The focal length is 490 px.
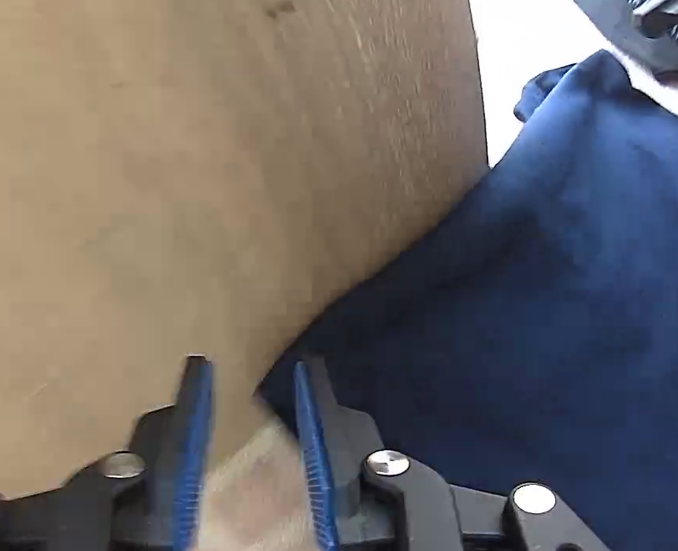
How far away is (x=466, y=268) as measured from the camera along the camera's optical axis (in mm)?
211

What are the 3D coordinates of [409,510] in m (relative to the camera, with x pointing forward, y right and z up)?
(0.077, 0.013, -0.041)

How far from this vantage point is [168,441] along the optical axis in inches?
3.69

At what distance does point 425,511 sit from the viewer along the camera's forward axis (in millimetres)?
77

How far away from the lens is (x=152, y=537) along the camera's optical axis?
72mm

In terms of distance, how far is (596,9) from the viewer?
0.998 feet

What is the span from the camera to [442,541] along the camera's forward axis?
0.231ft

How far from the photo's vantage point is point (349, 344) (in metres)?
0.200

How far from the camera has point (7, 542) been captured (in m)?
0.064

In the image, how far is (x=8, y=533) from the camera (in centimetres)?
6.5

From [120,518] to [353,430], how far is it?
52 mm

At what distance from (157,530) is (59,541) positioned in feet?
0.060

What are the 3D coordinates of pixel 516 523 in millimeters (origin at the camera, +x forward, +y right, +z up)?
(76, 34, -45)

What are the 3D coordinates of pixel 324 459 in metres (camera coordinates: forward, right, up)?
(0.094, -0.002, -0.037)
